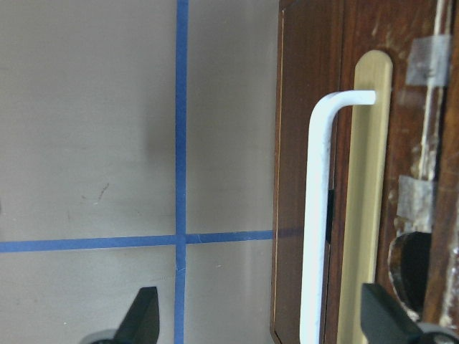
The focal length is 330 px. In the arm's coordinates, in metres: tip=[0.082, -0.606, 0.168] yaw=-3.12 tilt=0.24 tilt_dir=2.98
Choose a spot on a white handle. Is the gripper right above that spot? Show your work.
White handle: pixel (319, 215)
Spot straight below the gripper: (203, 205)
Offset right in the image ≈ 0.040 m
Offset up in the image ≈ 0.031 m, ignoring height (the point only appears below the landing spot because of the viewpoint)
Image right, in the arm's axes = (cos(yaw), sin(yaw)) = (cos(-3.12), sin(-3.12)) = (-1.000, -0.022)
Image up, in the arm's axes = (-sin(yaw), cos(yaw)) = (0.022, -1.000)
Move = offset right × image right + offset up × image up = 0.040 × (-1.000, -0.022) + 0.031 × (0.022, -1.000) = (-0.039, -0.032) m
New position = tip + move = (0.082, -0.606) + (-0.039, -0.032) = (0.043, -0.638) m
Distance to move = √((-0.039)² + (-0.032)²) = 0.050 m
Lined up (within 0.02 m)? 0.050 ≥ 0.02, so no
